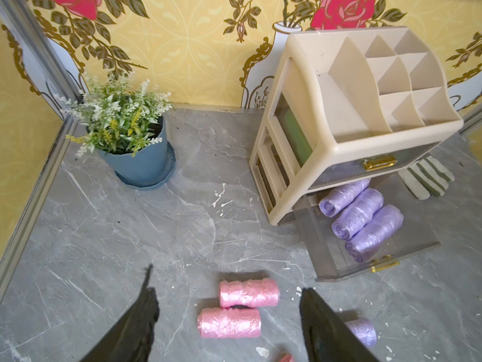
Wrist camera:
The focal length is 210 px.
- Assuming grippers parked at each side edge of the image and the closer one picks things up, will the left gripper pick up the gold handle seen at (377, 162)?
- No
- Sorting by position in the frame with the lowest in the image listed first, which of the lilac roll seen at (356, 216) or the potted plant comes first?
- The lilac roll
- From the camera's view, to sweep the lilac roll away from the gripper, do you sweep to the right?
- Yes
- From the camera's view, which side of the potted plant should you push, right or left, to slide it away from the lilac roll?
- Right
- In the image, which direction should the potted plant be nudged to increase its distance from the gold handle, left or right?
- Left
